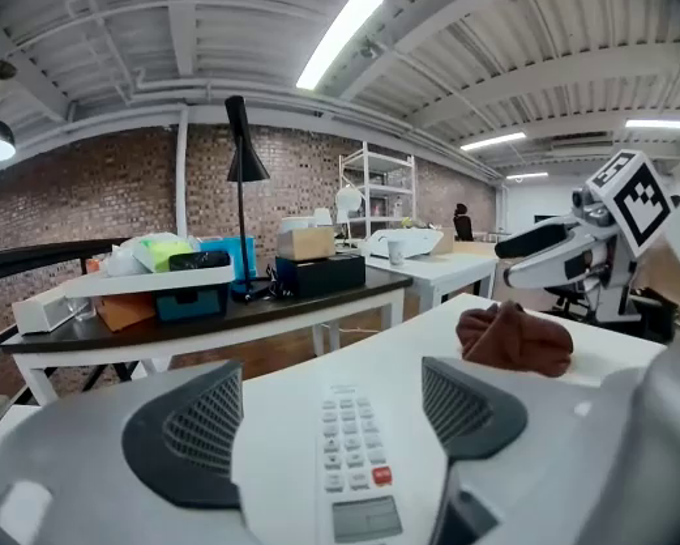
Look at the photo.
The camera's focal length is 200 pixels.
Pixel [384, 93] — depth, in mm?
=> 2276 mm
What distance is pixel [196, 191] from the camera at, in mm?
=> 1906 mm
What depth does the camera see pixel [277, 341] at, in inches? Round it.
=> 63 in
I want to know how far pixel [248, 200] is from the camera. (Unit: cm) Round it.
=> 222 cm
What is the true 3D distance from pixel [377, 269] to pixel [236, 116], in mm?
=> 634 mm
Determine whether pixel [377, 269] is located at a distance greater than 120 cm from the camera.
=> No
